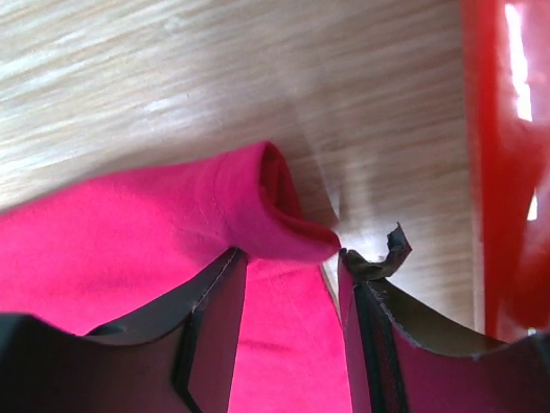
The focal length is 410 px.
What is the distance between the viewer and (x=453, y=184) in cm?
14.2

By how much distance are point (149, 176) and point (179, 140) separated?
19mm

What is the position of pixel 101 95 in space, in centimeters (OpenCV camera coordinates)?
(-6.1, -3.9, 14.7)

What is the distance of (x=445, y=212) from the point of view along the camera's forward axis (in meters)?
0.148

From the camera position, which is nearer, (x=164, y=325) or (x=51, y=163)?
(x=164, y=325)

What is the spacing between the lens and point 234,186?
0.454 feet

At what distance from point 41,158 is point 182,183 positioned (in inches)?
2.40

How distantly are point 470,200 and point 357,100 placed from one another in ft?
0.181

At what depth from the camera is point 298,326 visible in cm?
18.3

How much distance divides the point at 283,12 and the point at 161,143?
0.064 metres

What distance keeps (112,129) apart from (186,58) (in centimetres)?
4.1

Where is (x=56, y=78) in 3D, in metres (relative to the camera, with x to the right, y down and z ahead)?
(-0.076, -0.045, 0.147)

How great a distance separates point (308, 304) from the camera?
176mm

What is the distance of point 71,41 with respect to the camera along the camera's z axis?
0.139 metres

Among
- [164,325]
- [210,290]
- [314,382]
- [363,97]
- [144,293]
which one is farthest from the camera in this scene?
[314,382]

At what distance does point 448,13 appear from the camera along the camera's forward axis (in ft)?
0.380

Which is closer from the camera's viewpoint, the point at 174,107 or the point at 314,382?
the point at 174,107

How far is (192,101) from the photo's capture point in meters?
0.143

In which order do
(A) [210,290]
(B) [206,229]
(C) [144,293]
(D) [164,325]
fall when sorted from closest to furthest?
(D) [164,325] → (A) [210,290] → (B) [206,229] → (C) [144,293]

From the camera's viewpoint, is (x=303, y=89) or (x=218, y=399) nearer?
(x=218, y=399)

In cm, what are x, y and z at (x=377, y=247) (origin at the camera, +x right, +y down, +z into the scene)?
(4.1, 1.6, 16.0)

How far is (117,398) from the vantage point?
0.181 ft

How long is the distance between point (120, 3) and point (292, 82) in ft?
0.193
